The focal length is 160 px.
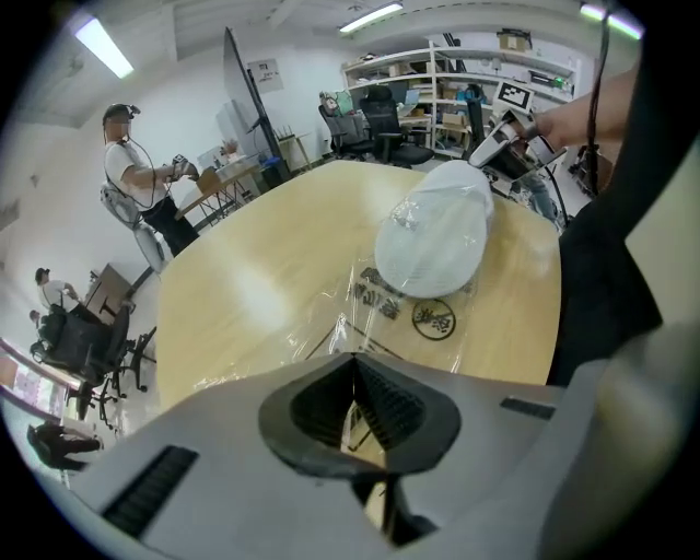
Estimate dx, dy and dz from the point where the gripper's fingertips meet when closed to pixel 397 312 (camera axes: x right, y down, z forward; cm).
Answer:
(3.5, -1.9, 3.8)

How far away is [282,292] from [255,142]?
2.74 metres

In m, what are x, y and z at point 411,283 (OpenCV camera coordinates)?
(0.058, 0.008, 0.153)

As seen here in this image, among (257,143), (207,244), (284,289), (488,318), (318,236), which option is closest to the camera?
(488,318)

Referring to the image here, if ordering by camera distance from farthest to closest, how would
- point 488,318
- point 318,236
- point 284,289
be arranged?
1. point 318,236
2. point 284,289
3. point 488,318

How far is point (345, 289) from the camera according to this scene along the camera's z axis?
0.17 meters

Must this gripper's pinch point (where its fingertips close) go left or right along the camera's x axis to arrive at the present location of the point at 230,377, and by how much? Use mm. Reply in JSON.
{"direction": "left", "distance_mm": 130}

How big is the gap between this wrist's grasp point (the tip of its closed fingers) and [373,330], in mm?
34

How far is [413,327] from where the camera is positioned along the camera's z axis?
0.14m

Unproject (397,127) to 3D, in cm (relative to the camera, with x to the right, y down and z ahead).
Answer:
(51.9, -165.8, 144.2)

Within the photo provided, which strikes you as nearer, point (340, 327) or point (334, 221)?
point (340, 327)

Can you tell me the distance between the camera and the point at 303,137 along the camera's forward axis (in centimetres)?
244.2

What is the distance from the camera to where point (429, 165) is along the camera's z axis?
2235mm

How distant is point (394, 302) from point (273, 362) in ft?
0.42

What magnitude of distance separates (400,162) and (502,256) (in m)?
1.63

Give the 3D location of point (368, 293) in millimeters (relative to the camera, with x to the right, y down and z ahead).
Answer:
(17, 19, 165)

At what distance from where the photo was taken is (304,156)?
7.677ft

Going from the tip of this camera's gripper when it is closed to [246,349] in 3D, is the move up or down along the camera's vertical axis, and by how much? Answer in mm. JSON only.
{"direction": "down", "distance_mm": 24}

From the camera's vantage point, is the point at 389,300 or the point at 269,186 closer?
the point at 389,300

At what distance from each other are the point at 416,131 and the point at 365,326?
7.065ft

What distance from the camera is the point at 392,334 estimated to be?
0.14 meters

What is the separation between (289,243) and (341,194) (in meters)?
0.16

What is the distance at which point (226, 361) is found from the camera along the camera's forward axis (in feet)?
0.46

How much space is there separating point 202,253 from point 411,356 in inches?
16.50

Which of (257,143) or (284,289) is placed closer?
(284,289)

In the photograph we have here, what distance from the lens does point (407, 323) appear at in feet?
0.46

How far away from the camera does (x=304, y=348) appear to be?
0.14 m
